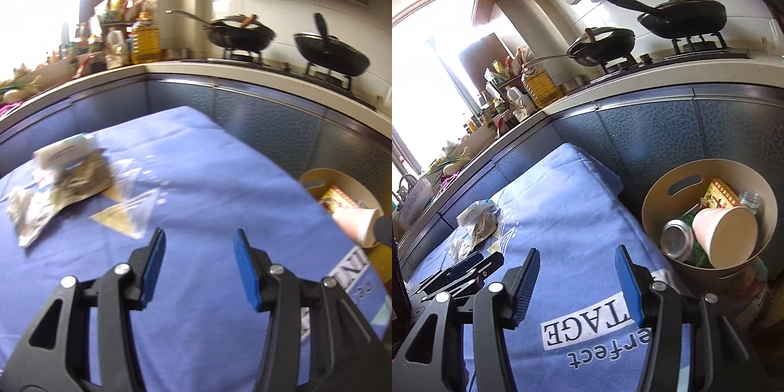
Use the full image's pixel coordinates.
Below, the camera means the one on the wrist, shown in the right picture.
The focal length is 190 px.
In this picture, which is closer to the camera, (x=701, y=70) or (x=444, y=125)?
(x=701, y=70)

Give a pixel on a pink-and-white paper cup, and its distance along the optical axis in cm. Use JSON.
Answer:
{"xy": [726, 235], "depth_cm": 15.3}

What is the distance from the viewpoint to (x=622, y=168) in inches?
30.66

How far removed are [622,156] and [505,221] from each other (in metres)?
0.524

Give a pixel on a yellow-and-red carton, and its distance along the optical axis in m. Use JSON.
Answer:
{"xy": [722, 196], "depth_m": 0.243}

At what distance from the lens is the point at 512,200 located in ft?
1.423

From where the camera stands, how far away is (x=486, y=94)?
111.7 cm

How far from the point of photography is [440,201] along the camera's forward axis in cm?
68.8

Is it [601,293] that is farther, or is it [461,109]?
[461,109]

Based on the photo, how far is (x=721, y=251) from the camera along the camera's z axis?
15.5 centimetres

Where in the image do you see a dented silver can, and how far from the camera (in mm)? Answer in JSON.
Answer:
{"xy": [676, 240], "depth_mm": 239}

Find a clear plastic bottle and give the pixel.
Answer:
(751, 199)

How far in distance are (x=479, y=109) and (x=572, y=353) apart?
5.173ft

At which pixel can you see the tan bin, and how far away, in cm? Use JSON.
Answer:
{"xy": [663, 187], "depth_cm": 31.1}

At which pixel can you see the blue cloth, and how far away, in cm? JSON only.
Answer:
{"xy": [575, 211], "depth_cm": 27.3}

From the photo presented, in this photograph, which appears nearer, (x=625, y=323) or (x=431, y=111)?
(x=625, y=323)

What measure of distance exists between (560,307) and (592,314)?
41 millimetres

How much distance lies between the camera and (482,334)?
4.3 cm

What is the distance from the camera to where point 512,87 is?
1022 mm

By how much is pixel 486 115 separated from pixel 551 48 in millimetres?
707

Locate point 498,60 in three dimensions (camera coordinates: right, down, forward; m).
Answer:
(-0.672, -1.082, 1.041)

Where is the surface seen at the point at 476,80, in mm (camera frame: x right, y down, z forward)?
(-877, -949, 1076)

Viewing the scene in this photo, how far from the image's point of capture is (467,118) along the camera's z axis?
3.655ft
